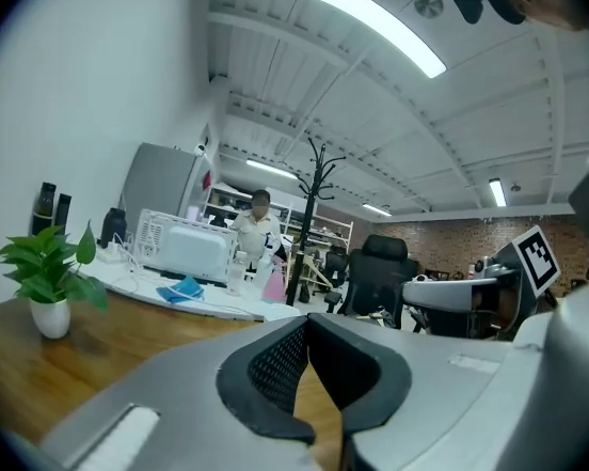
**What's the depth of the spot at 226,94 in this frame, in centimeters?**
Estimated at 164.4 centimeters.

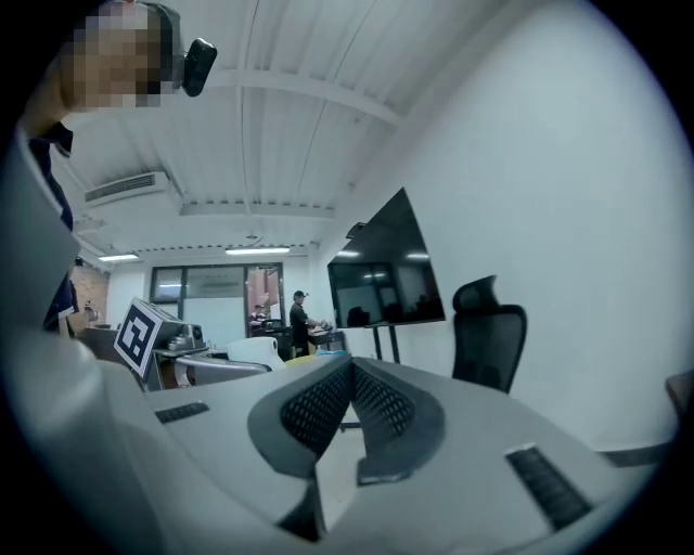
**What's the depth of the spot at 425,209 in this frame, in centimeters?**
Estimated at 110.4 centimeters.

